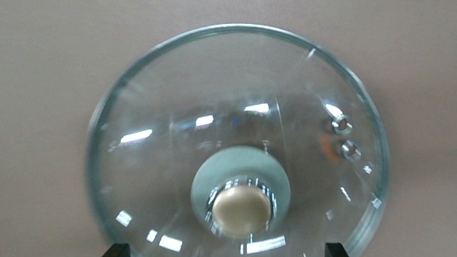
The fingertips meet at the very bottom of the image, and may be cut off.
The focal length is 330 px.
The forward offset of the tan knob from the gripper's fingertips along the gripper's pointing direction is 4.3 cm.
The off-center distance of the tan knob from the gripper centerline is 0.6 cm to the right.
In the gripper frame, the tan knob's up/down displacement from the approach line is 0.7 cm up.
